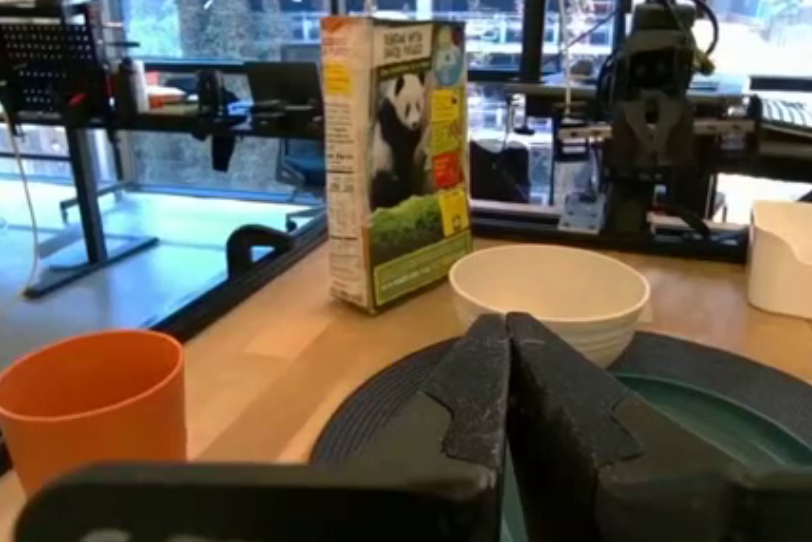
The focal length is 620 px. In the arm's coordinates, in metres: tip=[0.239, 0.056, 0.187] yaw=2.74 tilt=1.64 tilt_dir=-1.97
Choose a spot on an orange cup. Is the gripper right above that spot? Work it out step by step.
Orange cup: at (92, 421)
Spot straight below the gripper: below the image
Offset right in the image ≈ -0.154 m
Offset up in the image ≈ 0.122 m
Image right, in the arm's axes = (cos(yaw), sin(yaw)) = (cos(2.74), sin(2.74)) = (-0.920, 0.391)
Image up, in the arm's axes = (-sin(yaw), cos(yaw)) = (-0.391, -0.920)
Move = offset right · image right + offset up · image up = -0.154 · (-0.920, 0.391) + 0.122 · (-0.391, -0.920) = (0.094, -0.172) m
Target = tip + move = (0.239, 0.056) + (0.094, -0.172) = (0.333, -0.116) m
Distance to move = √(0.094² + (-0.172)²) = 0.196 m
Lined up (within 0.02 m)? 0.196 ≥ 0.02, so no
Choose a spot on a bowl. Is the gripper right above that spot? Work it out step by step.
Bowl: at (558, 282)
Spot straight below the gripper: below the image
Offset right in the image ≈ 0.095 m
Offset up in the image ≈ 0.409 m
Image right, in the arm's axes = (cos(yaw), sin(yaw)) = (cos(2.74), sin(2.74)) = (-0.920, 0.391)
Image up, in the arm's axes = (-sin(yaw), cos(yaw)) = (-0.391, -0.920)
Move = offset right · image right + offset up · image up = 0.095 · (-0.920, 0.391) + 0.409 · (-0.391, -0.920) = (-0.247, -0.339) m
Target = tip + move = (0.239, 0.056) + (-0.247, -0.339) = (-0.008, -0.283) m
Distance to move = √((-0.247)² + (-0.339)²) = 0.419 m
Lined up (within 0.02 m)? 0.419 ≥ 0.02, so no
